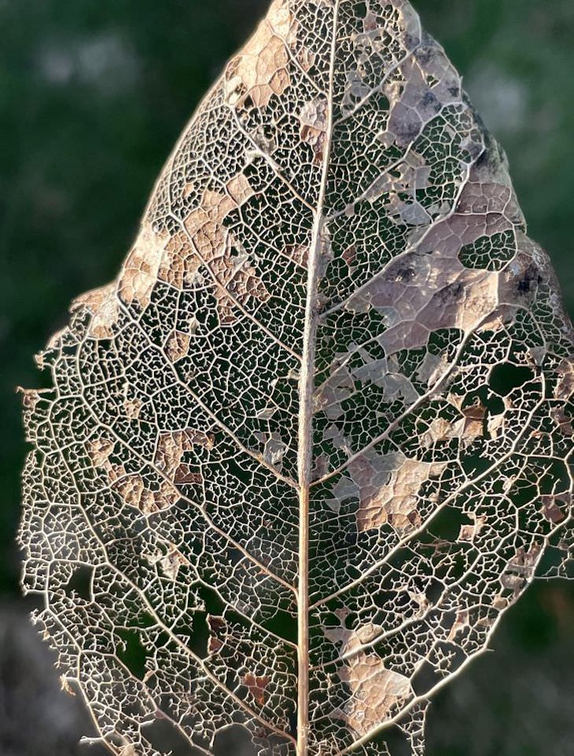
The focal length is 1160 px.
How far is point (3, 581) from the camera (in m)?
0.171
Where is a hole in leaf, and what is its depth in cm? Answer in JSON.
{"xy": [132, 652], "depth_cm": 14.3}
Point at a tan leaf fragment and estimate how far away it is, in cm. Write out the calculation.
Location: (366, 680)
Opposite edges: (353, 630), (378, 725)
Size in pixels = sqrt((378 - 353)^2 + (725 - 630)^2) = 98 px
Actual size ≈ 1.1 cm
Depth = focal length * actual size / size in pixels = 1160 * 1.1 / 98 = 13.0 cm
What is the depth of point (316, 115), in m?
0.128
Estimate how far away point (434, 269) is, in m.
0.129
